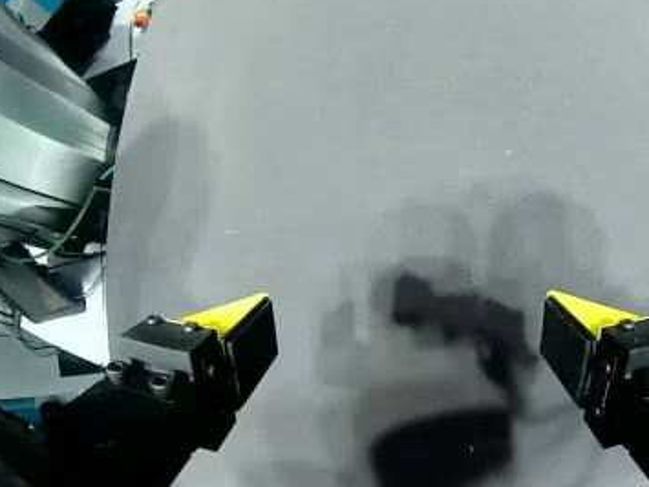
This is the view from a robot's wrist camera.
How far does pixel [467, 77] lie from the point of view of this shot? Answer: 235 mm
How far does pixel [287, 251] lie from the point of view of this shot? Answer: 272 mm
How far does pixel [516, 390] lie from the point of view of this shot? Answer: 210 mm
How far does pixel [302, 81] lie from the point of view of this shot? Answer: 281 mm
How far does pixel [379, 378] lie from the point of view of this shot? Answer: 242 mm
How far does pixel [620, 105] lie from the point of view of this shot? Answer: 193 mm
